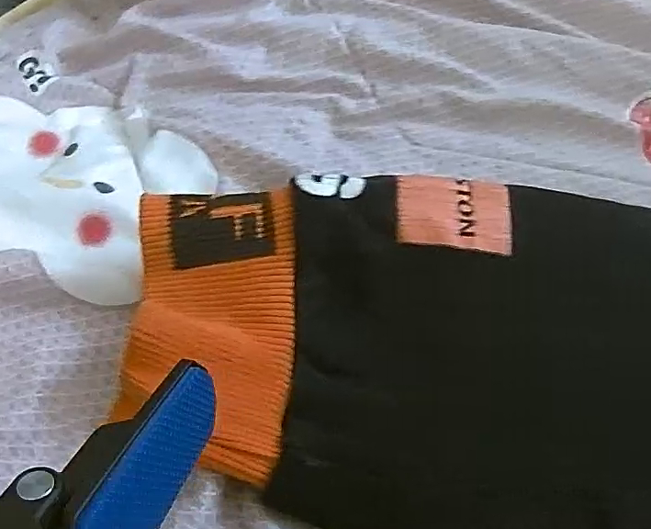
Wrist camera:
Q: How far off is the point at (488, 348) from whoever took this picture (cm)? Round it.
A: 16 cm.
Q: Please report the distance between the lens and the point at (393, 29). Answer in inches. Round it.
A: 10 in.
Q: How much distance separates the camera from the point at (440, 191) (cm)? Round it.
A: 18 cm.
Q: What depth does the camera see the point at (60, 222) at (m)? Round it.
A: 0.18 m.
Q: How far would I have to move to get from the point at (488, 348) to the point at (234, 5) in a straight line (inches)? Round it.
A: 8 in.
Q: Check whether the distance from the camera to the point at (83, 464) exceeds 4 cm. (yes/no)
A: Yes.
